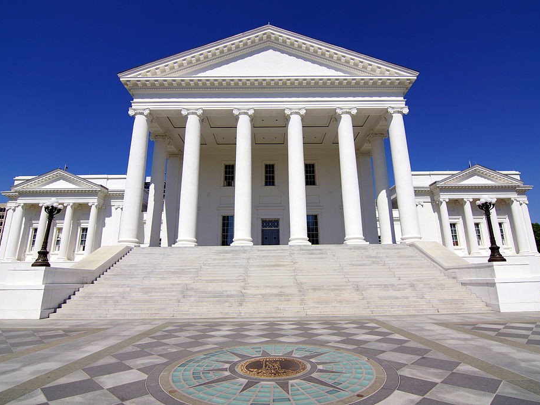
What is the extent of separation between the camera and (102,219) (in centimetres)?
3985

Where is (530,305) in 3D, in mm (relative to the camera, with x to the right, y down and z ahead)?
(9772, 3846, 11093)

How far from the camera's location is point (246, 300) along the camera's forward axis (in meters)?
11.8

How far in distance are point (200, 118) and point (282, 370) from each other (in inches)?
822

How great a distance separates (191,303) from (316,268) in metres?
6.47

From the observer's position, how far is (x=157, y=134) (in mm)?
25579

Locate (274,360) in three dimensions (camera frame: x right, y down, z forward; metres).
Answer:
(0.08, 2.67, 5.04)

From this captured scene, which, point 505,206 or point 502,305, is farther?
point 505,206

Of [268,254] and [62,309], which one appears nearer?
[62,309]

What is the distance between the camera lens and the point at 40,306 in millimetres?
11059

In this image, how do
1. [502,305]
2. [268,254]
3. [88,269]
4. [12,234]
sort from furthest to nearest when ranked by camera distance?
[12,234], [268,254], [88,269], [502,305]

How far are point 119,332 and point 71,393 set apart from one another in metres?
4.37

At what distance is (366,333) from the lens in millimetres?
7528

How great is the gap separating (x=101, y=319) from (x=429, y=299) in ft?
40.7

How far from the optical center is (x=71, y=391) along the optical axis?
4.13m

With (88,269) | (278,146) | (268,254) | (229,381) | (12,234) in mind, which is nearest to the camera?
(229,381)

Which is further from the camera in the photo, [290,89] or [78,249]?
[78,249]

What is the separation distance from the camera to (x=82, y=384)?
437cm

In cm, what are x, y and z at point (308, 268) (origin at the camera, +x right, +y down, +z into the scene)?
(197, 338, 1517)

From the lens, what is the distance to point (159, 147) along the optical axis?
2555 cm

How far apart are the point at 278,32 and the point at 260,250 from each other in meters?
16.9

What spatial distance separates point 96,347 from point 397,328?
7.42 metres

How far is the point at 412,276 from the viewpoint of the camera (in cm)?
1421
